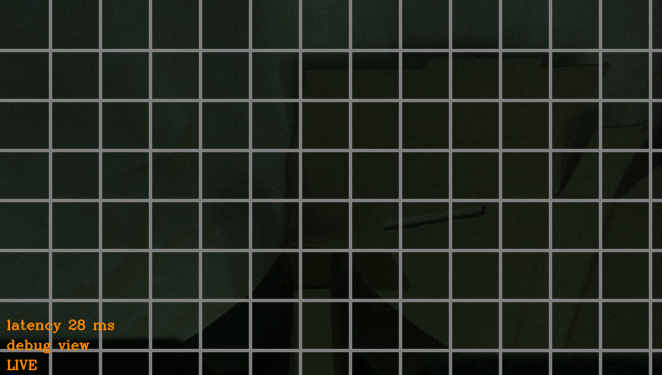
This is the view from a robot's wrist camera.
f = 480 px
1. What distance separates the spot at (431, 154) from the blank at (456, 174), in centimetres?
1.7 cm.
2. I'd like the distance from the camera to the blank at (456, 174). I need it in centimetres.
19.3 cm.
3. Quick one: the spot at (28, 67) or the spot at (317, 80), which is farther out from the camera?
The spot at (317, 80).
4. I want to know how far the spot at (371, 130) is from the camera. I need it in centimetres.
16.8 cm.
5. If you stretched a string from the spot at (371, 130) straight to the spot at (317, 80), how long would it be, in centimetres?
2.8 cm.
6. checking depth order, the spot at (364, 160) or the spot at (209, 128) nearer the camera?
The spot at (209, 128).
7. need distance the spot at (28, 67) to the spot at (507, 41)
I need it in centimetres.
15.7 cm.
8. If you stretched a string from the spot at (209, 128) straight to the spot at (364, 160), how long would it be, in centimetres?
5.7 cm.
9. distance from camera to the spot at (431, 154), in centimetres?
18.4 cm.
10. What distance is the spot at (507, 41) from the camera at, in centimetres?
17.9 cm.
